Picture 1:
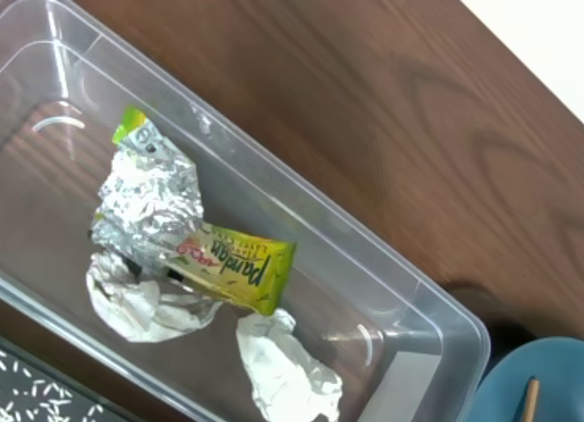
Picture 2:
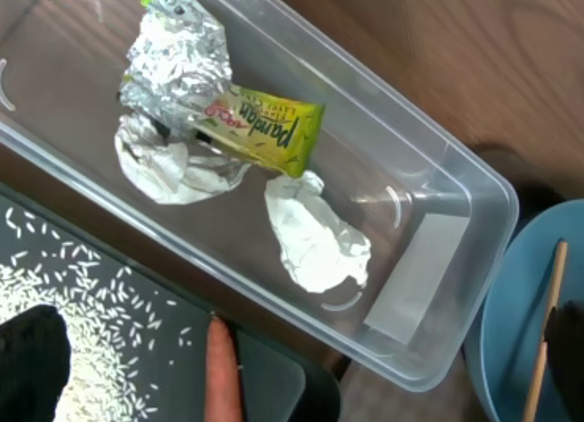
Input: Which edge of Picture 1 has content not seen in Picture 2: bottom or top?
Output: Top
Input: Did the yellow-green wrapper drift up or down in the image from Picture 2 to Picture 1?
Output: Down
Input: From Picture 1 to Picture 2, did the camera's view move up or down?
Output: Down
